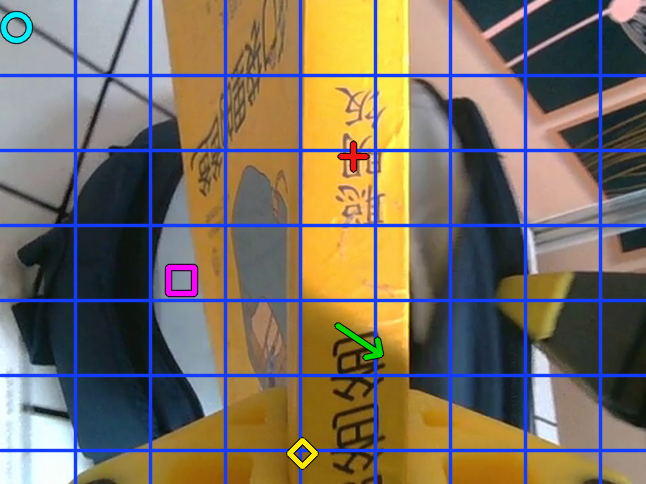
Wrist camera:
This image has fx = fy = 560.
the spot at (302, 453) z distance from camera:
0.063 metres
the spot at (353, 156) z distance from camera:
0.065 metres
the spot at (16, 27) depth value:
0.311 metres
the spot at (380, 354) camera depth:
0.066 metres
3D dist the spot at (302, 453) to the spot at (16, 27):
0.333 metres
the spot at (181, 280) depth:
0.353 metres
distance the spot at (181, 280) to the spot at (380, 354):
0.303 metres
